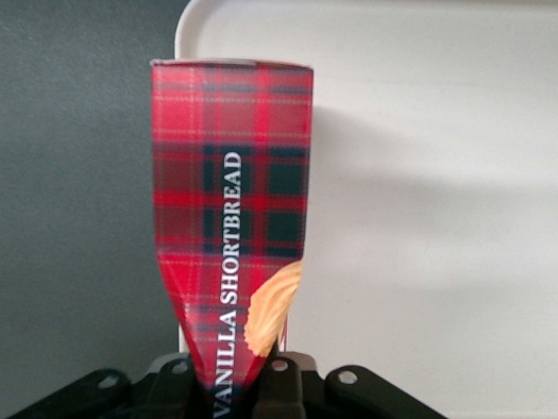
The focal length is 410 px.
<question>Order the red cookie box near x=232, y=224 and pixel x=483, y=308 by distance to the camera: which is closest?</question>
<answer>The red cookie box near x=232, y=224.</answer>
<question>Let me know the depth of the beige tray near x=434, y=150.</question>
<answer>The beige tray near x=434, y=150 sits about 24.3 cm away.</answer>
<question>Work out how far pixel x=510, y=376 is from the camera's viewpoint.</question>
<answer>Close to 27.6 cm.</answer>
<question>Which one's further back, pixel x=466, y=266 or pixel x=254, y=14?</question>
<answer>Pixel x=466, y=266.</answer>
